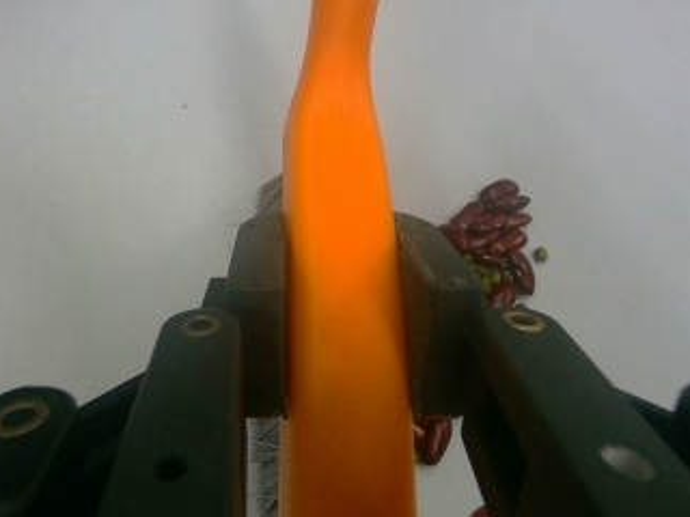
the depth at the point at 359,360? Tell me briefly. It's roughly 8.4 centimeters from the lens.
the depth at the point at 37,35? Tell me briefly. It's roughly 18.8 centimeters from the lens.
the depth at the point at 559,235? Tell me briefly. It's roughly 17.4 centimeters from the lens.
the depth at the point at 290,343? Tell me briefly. It's roughly 8.6 centimeters from the lens.
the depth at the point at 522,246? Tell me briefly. It's roughly 17.0 centimeters from the lens.
